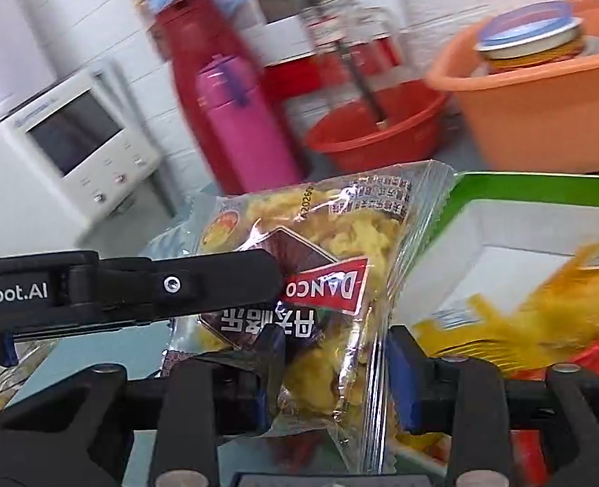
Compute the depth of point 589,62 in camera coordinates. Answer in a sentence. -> That's 31.0 cm.
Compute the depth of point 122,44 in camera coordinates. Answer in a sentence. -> That's 79.2 cm.
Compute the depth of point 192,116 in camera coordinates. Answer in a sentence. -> That's 66.2 cm.
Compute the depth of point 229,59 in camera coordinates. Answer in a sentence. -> That's 52.1 cm.
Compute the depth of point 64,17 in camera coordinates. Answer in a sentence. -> That's 80.1 cm.
